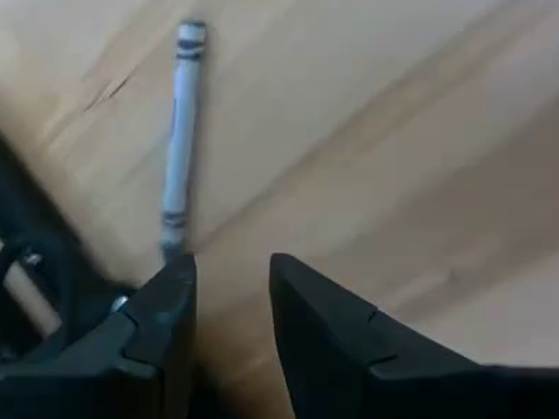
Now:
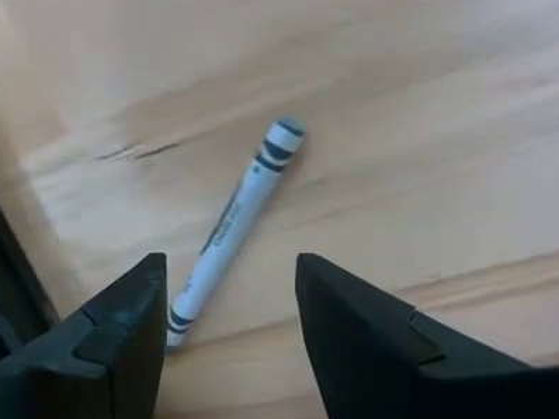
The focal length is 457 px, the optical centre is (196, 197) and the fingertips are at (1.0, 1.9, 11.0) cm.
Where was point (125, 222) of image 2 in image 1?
[117, 153]
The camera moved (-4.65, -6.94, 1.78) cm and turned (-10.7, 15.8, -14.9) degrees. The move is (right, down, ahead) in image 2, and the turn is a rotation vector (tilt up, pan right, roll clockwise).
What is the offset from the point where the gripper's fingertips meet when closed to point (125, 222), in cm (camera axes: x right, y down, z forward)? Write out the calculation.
Same point in image 1: (117, 153)
Lens distortion: small
Corrected for the turn = (117, 153) rotated by (10.7, -15.8, 14.9) degrees = (0, 17)
Shift in y = 17 − 222 = -205 px
Pixels from centre = 17 − 197 = -180 px
Depth = (focal length × move down − pixels from centre × move ahead) / shift = (457 × (-6.94) − (-180) × 1.78) / (-205) = (-3171.58 − (-320.4)) / (-205) = -2851.18 / (-205) = 13.9 cm
Right of the camera = (x − centre x) × depth / focal length = (125 − 196) × 13.9 / 457 = -2.2 cm
Down from the camera = (y − centre y) × depth / focal length = (222 − 197) × 13.9 / 457 = 0.8 cm
From the fingertips = (right, down, depth) − fingertips = (-2.2, 0.8, 13.9) − (1.0, 1.9, 11.0) = (-3.2, -1.1, 2.9) cm
If I closed now, would that point be between the fingertips? no
